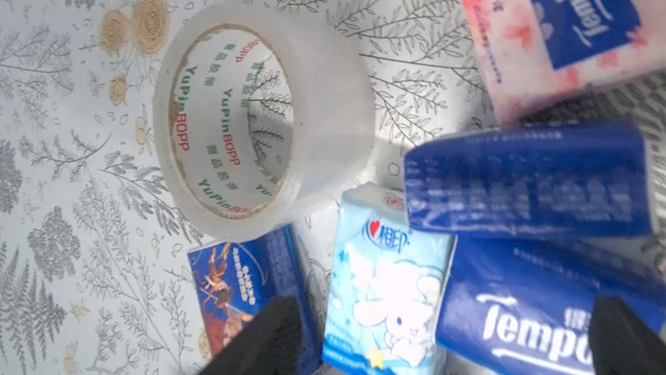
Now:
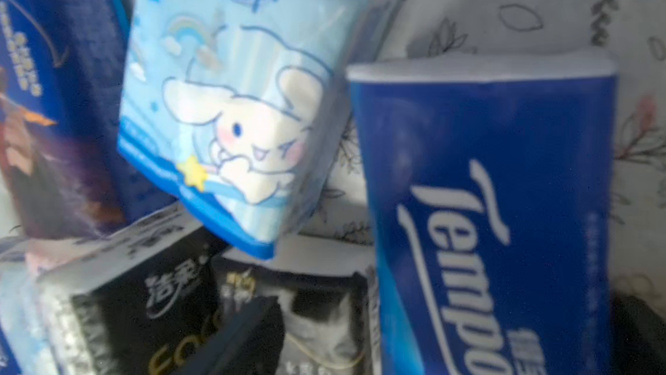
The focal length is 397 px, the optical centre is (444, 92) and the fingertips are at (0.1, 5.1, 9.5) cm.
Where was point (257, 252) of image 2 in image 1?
out of view
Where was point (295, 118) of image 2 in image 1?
[429, 304]
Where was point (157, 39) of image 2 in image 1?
[347, 282]
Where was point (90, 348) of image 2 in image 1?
out of view
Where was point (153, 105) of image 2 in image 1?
[347, 321]
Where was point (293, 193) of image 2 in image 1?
[434, 352]
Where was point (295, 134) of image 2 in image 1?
[430, 313]
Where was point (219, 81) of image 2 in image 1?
[385, 295]
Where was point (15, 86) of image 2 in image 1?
[238, 299]
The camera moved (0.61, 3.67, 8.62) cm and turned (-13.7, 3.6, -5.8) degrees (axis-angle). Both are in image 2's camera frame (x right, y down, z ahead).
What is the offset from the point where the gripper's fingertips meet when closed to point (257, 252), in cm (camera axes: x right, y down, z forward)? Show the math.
Same point in image 1: out of view, so can't triangulate
Estimated depth ≈ 10.4 cm
Right of the camera ≈ -4.9 cm
Down from the camera ≈ 3.9 cm
Offset = (right, down, depth) - fingertips = (-4.9, 3.9, 10.4) - (0.1, 5.1, 9.5) = (-5.0, -1.2, 0.9) cm
Between the fingers? maybe
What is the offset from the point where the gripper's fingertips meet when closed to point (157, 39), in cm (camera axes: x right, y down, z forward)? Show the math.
Same point in image 1: (347, 282)
Lens distortion: small
Corrected for the turn = (347, 282) rotated by (13.7, -3.6, 5.8) degrees = (315, 167)
Parallax in x = 315 - 157 = 158 px
Pixels from centre = 315 - 444 = -129 px
Depth = (focal length · move right - pixels from centre · move ahead) / parallax = (397 · 0.61 - (-129) · 8.62) / 158 = (242.17 - (-1111.98)) / 158 = 1354.15 / 158 = 8.6 cm
Right of the camera = (x - centre x) · depth / focal length = (157 - 444) · 8.6 / 397 = -6.2 cm
Down from the camera = (y - centre y) · depth / focal length = (39 - 92) · 8.6 / 397 = -1.1 cm
Offset = (right, down, depth) - fingertips = (-6.2, -1.1, 8.6) - (0.1, 5.1, 9.5) = (-6.3, -6.2, -0.9) cm
Between the fingers? no
